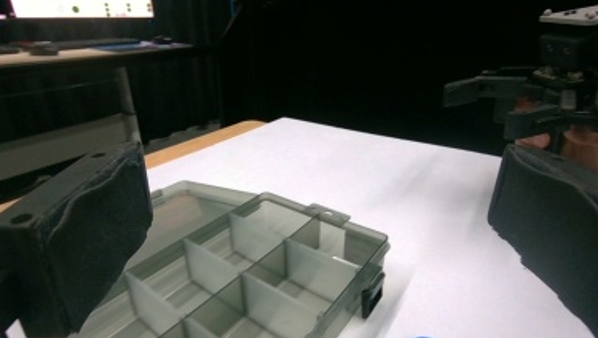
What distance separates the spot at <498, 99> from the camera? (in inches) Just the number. 14.7
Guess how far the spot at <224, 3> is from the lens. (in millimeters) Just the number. 2553
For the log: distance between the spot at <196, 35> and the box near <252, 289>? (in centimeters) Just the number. 252.6
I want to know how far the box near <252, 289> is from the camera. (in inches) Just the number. 9.2
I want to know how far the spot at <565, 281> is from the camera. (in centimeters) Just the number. 7.2
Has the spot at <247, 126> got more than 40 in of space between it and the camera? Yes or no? No
